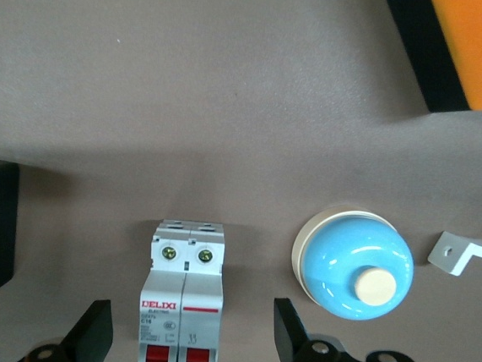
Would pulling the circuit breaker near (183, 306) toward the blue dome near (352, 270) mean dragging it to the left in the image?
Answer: No.
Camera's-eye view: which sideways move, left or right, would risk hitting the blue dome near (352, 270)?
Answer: Right.
